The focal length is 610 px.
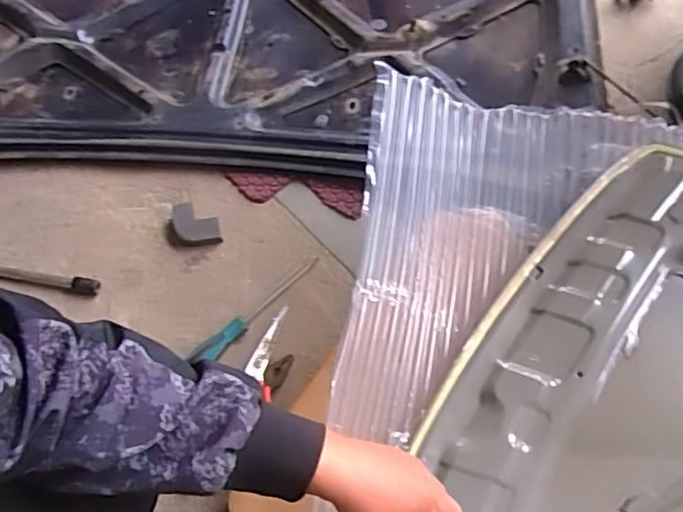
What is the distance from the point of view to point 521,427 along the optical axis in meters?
0.68

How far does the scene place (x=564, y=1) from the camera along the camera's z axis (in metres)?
1.05

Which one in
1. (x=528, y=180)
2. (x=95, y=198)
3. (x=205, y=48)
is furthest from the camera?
(x=205, y=48)

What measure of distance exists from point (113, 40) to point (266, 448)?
1.01 m

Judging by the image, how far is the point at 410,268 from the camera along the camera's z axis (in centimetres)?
73.0

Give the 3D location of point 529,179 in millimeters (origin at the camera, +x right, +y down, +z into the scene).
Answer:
(278, -111, 889)

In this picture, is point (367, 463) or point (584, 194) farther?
point (584, 194)

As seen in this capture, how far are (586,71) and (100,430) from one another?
2.891 ft

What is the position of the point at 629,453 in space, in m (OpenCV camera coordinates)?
(0.344, 0.236, 0.695)

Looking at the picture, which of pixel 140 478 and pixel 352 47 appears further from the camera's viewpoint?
pixel 352 47

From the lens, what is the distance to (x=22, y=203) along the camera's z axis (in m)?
1.06

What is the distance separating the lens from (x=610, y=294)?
724mm

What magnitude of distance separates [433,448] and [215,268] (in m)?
0.47

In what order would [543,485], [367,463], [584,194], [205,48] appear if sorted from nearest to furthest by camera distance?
[367,463]
[543,485]
[584,194]
[205,48]

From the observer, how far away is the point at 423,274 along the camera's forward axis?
73.8 cm

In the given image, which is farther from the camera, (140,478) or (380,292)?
(380,292)

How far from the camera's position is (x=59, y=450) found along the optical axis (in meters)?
0.41

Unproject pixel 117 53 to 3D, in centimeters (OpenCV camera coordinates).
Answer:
(-42.5, -38.2, 120.6)

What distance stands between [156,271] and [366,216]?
0.40 meters

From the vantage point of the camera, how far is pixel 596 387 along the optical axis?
2.335 feet

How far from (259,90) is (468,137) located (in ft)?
1.42

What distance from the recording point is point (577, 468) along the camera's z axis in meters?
0.69

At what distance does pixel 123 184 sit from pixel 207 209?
166 mm
